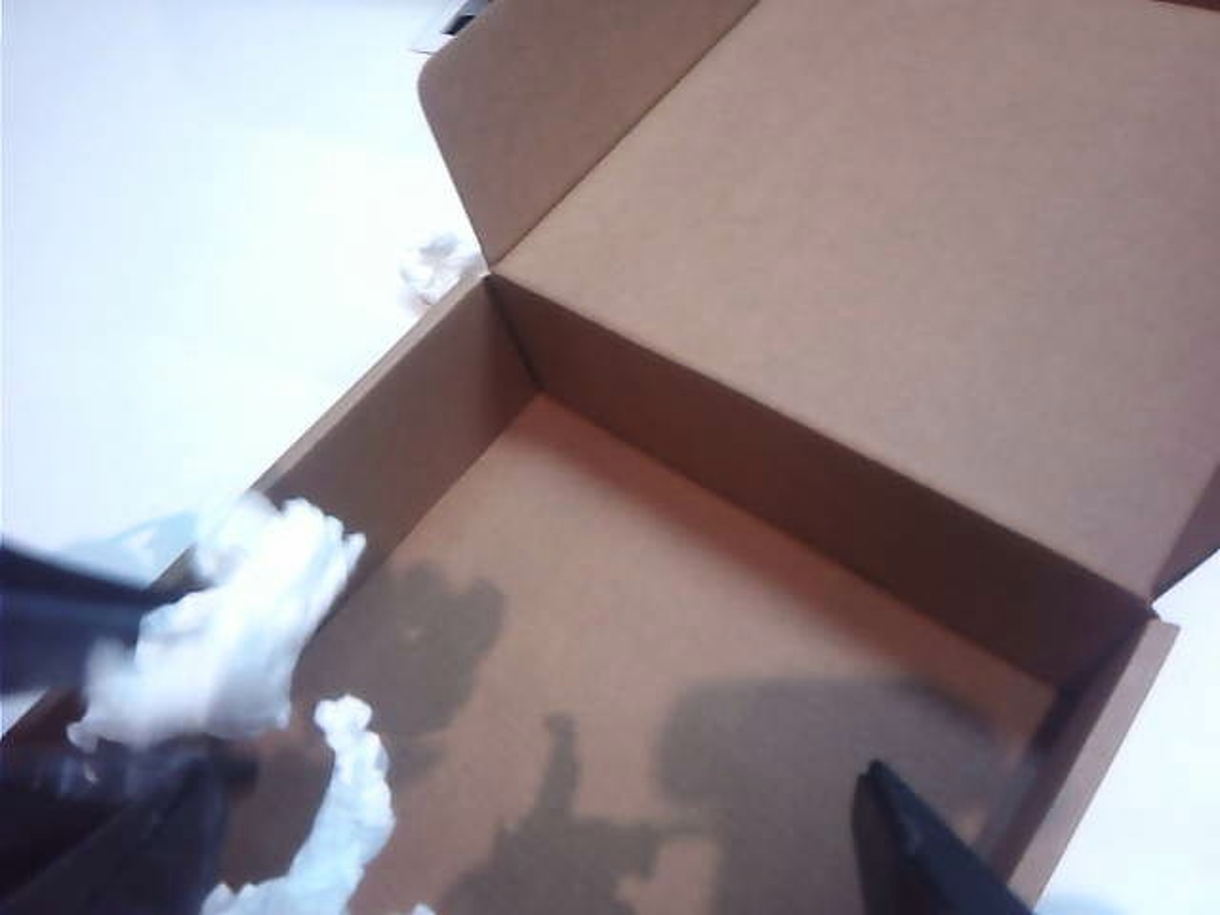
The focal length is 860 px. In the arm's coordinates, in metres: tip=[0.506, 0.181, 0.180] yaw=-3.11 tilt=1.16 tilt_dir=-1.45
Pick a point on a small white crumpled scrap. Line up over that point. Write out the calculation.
Small white crumpled scrap: at (441, 267)
Where the gripper would land: below the picture
Error right in the picture ≈ -0.094 m
Error up in the picture ≈ 0.227 m
Picture right, in the arm's axes = (cos(yaw), sin(yaw)) = (cos(-3.11), sin(-3.11)) = (-1.000, -0.032)
Picture up, in the arm's axes = (-sin(yaw), cos(yaw)) = (0.032, -1.000)
Move = error right × picture right + error up × picture up = -0.094 × (-1.000, -0.032) + 0.227 × (0.032, -1.000) = (0.101, -0.224) m
Target = tip + move = (0.506, 0.181) + (0.101, -0.224) = (0.607, -0.043) m
Length of the move = √(0.101² + (-0.224)²) = 0.246 m
Already lined up (within 0.02 m)? 0.246 ≥ 0.02, so no
